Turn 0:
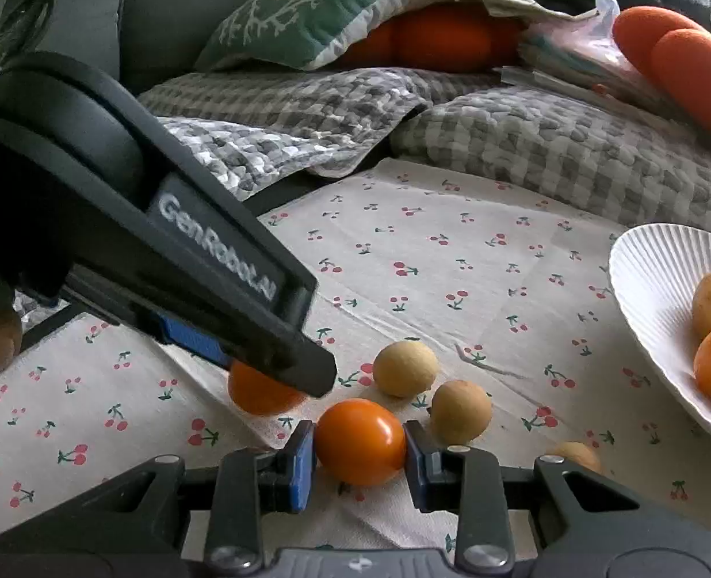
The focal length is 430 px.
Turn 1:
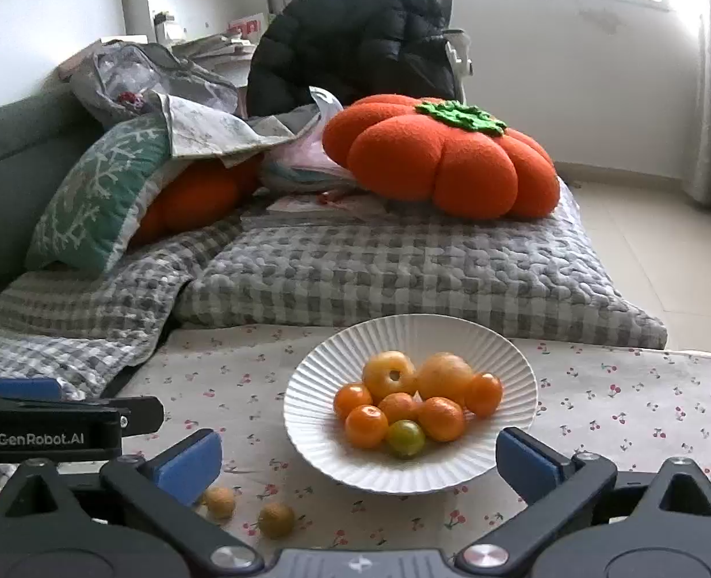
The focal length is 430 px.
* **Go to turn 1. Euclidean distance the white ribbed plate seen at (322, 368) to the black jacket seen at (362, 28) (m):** 1.136
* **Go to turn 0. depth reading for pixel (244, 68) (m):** 0.587
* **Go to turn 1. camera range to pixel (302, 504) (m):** 0.308
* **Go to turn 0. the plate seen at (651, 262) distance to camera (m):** 0.215
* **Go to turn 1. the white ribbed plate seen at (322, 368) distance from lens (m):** 0.398
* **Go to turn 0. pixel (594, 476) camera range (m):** 0.074
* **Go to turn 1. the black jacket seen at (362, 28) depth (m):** 1.128
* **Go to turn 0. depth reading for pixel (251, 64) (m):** 0.594
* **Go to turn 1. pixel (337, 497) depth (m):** 0.311
